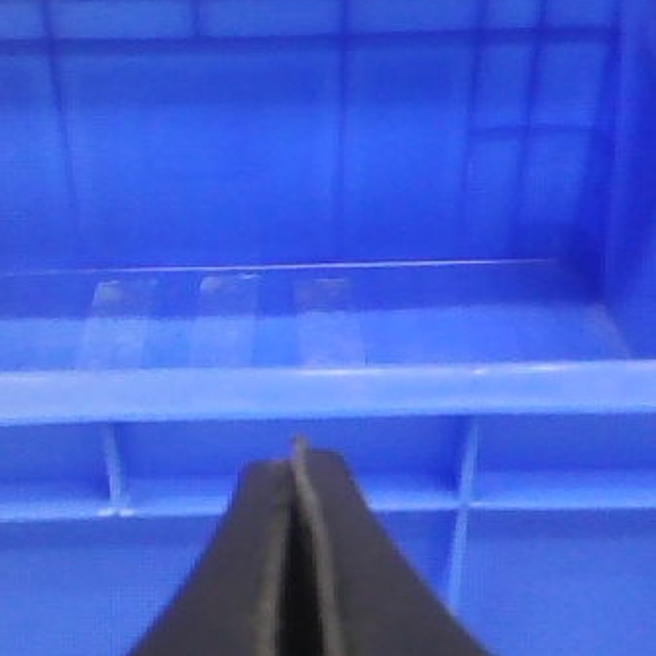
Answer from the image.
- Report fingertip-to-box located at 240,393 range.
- ~6.2 cm.
